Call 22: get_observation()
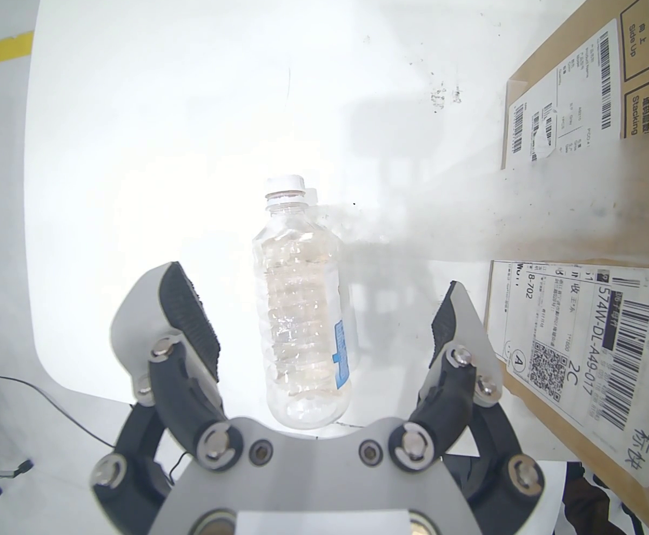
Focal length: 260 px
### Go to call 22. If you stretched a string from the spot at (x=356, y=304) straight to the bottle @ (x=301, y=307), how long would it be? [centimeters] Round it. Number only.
7

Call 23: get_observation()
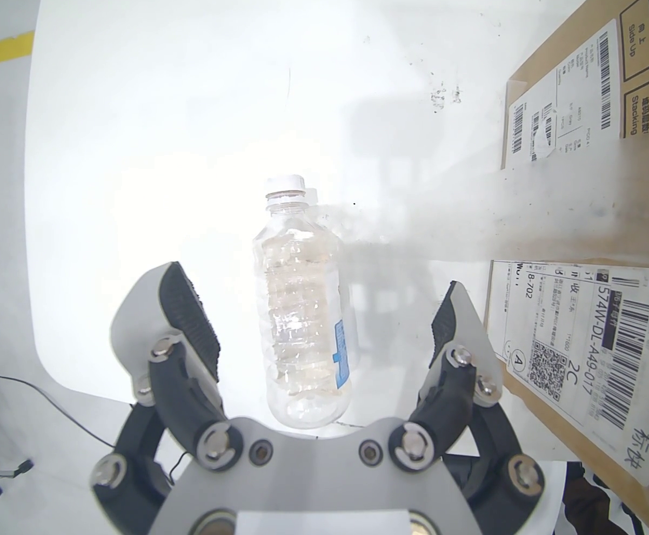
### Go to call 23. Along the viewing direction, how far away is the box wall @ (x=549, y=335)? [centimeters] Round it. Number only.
14

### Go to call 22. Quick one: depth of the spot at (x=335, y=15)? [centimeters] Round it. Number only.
20

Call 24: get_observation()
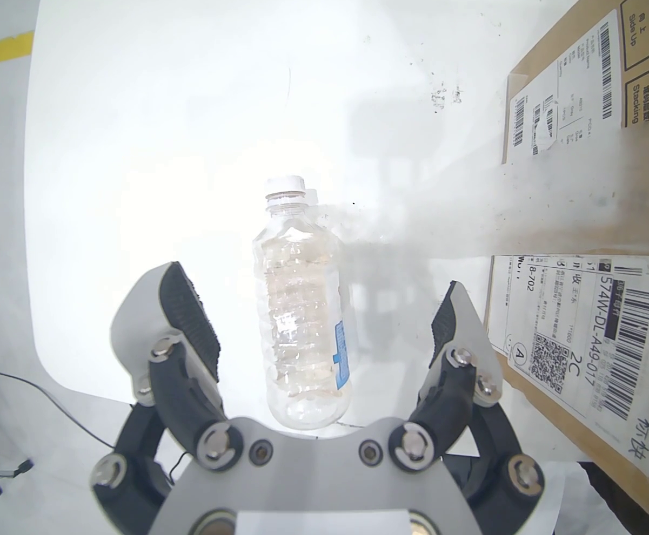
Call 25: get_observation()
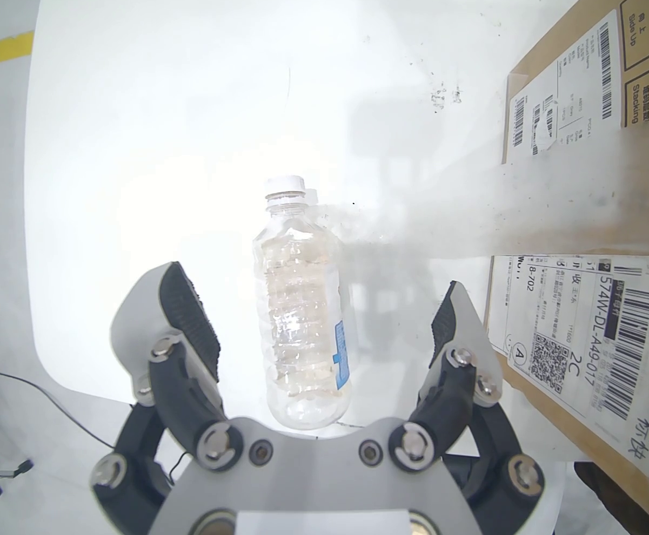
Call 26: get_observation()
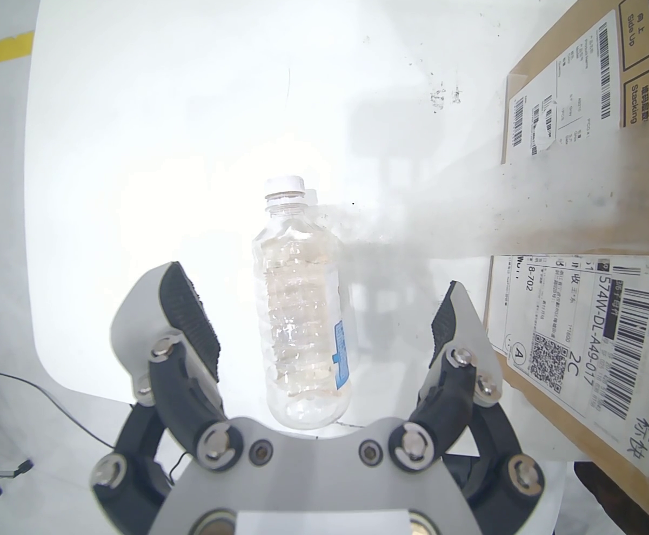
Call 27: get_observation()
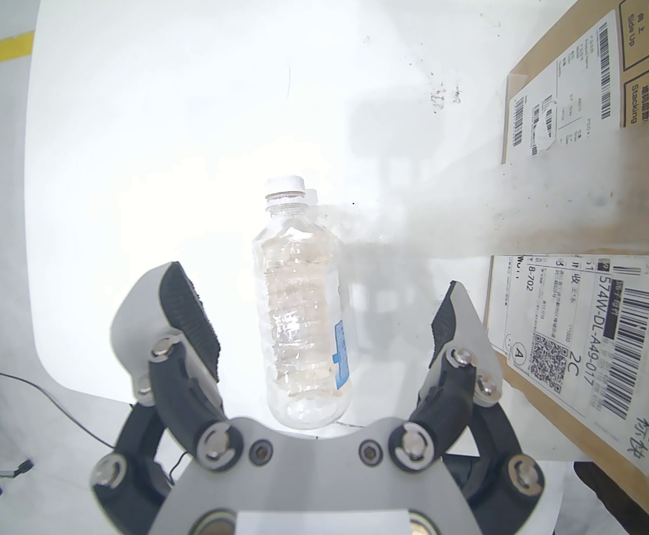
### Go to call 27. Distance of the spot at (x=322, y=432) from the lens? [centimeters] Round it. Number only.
25

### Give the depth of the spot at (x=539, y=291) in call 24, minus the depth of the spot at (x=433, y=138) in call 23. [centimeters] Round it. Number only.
-5

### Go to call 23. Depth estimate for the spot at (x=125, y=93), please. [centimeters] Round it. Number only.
22

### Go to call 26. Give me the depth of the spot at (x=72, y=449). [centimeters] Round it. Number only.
102

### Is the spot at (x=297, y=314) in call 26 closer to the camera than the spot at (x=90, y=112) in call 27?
Yes.

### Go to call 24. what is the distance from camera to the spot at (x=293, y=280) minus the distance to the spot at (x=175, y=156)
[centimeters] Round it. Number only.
-6

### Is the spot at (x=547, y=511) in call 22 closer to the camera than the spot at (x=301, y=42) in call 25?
No.

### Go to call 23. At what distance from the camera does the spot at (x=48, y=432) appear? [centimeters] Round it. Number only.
103

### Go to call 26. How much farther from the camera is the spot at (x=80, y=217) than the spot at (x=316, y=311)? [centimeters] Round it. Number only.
7

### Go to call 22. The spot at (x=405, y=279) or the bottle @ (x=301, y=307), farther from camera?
spot at (x=405, y=279)

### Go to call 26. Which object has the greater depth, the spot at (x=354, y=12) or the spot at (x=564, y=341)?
spot at (x=354, y=12)

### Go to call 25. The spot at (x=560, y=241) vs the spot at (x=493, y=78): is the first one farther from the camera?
No.

